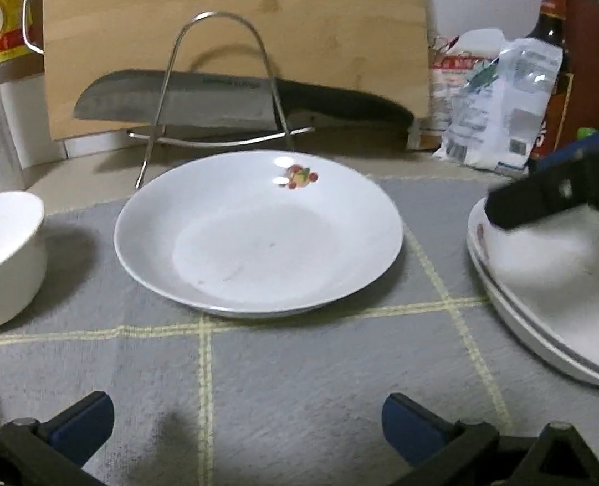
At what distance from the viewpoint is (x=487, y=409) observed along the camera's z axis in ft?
0.607

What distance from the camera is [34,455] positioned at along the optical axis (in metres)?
0.067

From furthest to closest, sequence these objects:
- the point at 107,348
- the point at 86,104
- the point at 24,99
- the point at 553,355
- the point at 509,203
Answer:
the point at 24,99 > the point at 86,104 > the point at 107,348 > the point at 553,355 > the point at 509,203

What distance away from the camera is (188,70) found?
1.076 feet

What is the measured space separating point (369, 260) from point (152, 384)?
13.9 centimetres

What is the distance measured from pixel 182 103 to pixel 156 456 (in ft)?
0.900

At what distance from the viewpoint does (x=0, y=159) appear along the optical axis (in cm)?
32.8

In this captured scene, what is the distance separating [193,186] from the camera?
0.307m

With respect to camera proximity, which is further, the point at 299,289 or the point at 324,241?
the point at 324,241

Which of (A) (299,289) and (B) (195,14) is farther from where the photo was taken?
(B) (195,14)

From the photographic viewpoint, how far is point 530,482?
0.060 metres

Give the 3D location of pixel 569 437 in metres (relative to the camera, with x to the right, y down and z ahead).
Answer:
(0.065, 0.042, 0.075)

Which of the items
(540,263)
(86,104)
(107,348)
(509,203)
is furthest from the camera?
(86,104)

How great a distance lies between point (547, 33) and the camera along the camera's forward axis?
0.346m

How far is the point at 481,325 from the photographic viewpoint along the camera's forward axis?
232 millimetres

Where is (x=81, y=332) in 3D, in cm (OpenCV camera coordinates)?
(-12.5, 5.0, 21.4)

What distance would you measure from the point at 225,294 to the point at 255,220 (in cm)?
8.0

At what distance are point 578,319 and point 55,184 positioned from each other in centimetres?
46.4

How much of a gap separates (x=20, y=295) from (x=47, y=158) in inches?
10.67

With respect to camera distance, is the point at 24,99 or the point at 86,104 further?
the point at 24,99

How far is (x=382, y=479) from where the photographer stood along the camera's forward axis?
0.512ft

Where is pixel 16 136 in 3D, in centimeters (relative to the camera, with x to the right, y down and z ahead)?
(-31.0, -13.1, 38.3)

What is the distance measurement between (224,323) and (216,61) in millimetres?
228
